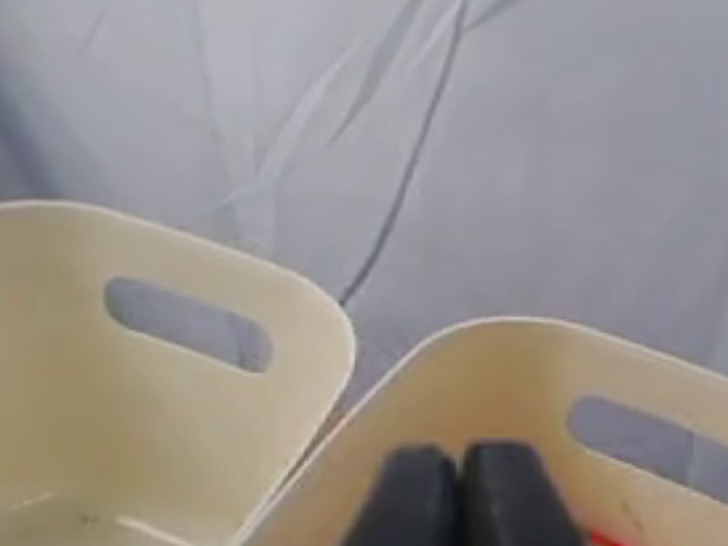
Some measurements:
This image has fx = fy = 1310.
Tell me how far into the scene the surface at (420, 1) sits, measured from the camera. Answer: Roughly 59.8 cm.
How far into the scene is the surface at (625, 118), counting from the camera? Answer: Roughly 57.7 cm.
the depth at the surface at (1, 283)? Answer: Roughly 53.4 cm.
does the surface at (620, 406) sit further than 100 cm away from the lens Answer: No.
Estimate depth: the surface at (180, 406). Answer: Roughly 55.3 cm.
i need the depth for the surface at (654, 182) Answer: Roughly 58.6 cm.
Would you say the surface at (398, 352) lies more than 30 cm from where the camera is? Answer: Yes.
